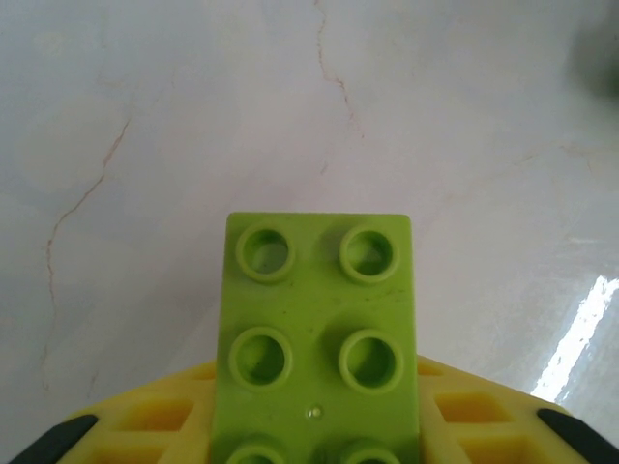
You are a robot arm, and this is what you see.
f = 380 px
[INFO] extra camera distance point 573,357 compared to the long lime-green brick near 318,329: 0.096 meters
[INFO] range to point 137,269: 0.169 meters
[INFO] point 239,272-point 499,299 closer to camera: point 239,272
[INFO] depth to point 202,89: 0.191 meters
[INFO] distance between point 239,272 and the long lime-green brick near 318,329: 0.016 meters
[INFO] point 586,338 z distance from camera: 0.158 meters
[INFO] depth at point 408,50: 0.195 meters
